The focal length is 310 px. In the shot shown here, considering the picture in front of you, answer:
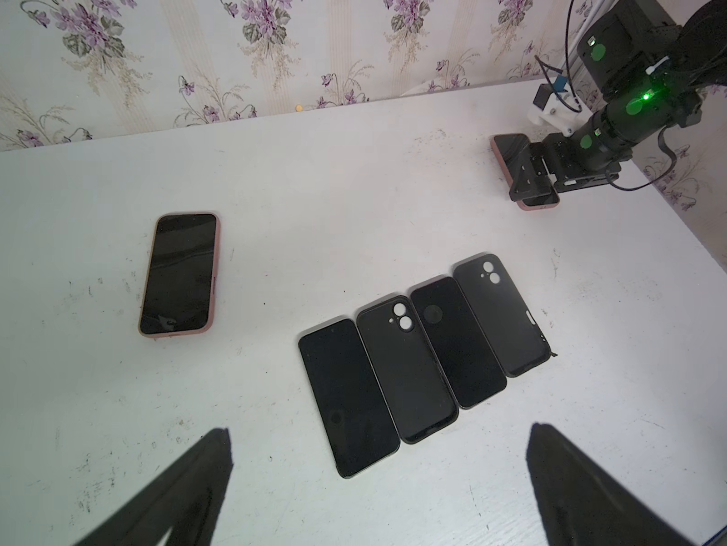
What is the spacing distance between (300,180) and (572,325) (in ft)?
1.430

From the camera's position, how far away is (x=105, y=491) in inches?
11.88

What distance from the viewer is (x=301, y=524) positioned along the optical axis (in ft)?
0.983

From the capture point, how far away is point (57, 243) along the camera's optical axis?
0.397 meters

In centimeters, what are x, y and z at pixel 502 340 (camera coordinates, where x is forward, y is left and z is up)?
(38.5, -18.1, -8.1)

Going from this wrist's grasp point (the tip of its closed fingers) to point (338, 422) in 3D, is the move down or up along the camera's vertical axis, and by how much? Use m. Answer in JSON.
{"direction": "down", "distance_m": 0.099}

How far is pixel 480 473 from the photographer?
0.326m

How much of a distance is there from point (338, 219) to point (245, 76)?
0.876 ft

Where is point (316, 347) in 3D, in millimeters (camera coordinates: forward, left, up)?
(359, 52, -81)

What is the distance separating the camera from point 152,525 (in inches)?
2.60

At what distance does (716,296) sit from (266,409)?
26.71 inches

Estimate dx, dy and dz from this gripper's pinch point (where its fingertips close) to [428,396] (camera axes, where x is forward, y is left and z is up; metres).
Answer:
(0.255, -0.069, -0.083)

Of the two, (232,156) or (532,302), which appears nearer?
(532,302)

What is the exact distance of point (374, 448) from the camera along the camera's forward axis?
324 mm

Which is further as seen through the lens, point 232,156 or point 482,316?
point 232,156

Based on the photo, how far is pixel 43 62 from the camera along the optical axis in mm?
408

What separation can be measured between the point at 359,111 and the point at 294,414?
466mm

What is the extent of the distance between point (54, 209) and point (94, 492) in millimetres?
322

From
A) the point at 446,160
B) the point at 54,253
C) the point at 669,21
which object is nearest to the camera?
the point at 669,21

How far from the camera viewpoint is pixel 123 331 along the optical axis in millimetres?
361

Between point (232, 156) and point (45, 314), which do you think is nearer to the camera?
point (45, 314)

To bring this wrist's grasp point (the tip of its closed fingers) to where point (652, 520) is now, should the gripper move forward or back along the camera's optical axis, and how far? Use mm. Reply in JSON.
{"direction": "back", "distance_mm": 39}

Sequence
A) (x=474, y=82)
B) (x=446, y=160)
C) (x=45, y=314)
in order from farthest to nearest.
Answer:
(x=474, y=82), (x=446, y=160), (x=45, y=314)

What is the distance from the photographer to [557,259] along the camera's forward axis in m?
0.449

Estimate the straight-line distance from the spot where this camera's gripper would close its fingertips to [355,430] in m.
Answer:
0.257

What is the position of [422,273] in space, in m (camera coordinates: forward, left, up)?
(0.420, -0.083, 0.000)

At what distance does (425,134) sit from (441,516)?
51.5 cm
